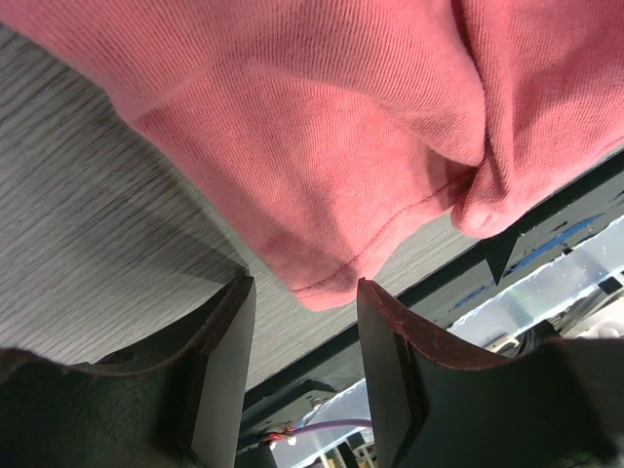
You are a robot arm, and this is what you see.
distance camera the point at column 71, row 349
Roughly is fine. Answer: Roughly 13 cm from the viewpoint.
Next: the point at column 483, row 448 or the point at column 12, row 167, which is closer to the camera? Answer: That's the point at column 483, row 448.
what is distance of the point at column 187, row 31 to the camera
Roughly is fine. Answer: It's about 6 cm away.
